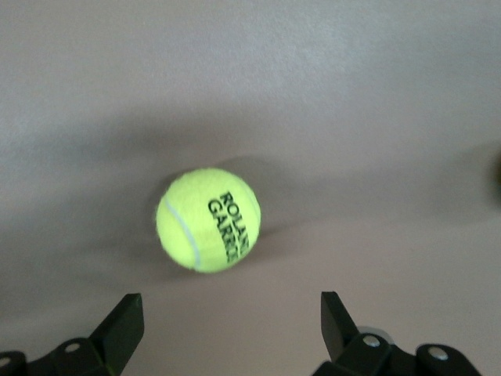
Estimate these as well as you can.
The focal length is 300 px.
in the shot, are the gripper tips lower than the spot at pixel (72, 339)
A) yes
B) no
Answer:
B)
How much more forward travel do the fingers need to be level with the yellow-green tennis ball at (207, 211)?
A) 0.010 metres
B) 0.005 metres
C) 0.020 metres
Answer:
C)
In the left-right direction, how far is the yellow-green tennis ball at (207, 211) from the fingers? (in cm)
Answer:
left by 1.5 centimetres
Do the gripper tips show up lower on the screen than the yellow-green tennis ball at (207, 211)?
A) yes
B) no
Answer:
A)
